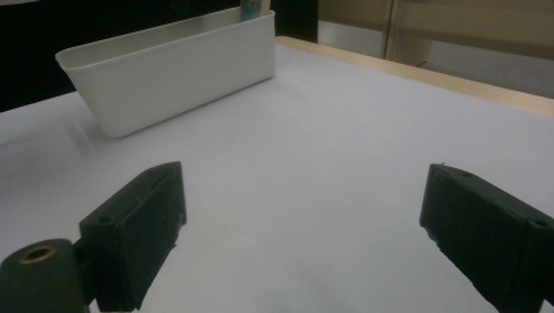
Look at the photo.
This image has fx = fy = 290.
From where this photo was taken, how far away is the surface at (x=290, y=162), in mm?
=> 290 millimeters.
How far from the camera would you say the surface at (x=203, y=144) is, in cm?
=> Close to 32.9 centimeters.
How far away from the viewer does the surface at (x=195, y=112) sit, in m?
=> Roughly 0.386 meters from the viewpoint.
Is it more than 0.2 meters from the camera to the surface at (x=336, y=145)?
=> Yes.
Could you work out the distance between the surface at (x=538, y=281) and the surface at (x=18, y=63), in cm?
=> Estimated: 72.8 centimeters.
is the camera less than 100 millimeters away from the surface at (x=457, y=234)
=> Yes.
